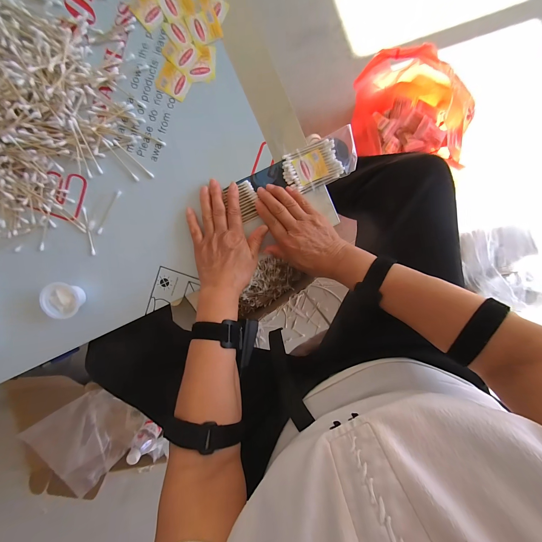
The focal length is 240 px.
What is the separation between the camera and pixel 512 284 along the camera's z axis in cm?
64.1

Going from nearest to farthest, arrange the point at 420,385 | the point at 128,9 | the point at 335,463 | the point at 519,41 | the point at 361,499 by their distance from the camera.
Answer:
1. the point at 361,499
2. the point at 335,463
3. the point at 420,385
4. the point at 128,9
5. the point at 519,41

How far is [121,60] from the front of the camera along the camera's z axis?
34.1 centimetres

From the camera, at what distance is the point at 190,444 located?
0.245 m

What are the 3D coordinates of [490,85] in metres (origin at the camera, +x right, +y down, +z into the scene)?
(0.880, -0.742, 0.975)

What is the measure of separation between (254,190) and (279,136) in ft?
0.296

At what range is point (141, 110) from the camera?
1.151ft

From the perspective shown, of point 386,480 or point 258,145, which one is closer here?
point 386,480

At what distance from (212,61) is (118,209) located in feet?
0.834

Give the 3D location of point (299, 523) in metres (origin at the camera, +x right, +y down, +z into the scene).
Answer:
(0.018, 0.156, 0.150)

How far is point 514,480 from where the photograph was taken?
0.424ft

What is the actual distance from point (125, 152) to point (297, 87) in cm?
68.9

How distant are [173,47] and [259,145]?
0.176 m

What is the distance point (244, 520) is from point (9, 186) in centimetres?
49.0

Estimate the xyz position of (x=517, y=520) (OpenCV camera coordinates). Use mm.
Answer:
(120, 122, 119)

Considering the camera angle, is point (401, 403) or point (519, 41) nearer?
point (401, 403)

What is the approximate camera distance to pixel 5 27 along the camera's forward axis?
31.4cm

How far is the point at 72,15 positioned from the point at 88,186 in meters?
0.228

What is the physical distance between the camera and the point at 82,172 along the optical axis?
352 millimetres

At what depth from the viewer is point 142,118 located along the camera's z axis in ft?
1.149

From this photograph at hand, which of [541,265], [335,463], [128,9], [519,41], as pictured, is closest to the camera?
[335,463]

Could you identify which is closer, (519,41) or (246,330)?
(246,330)

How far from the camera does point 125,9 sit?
337 mm
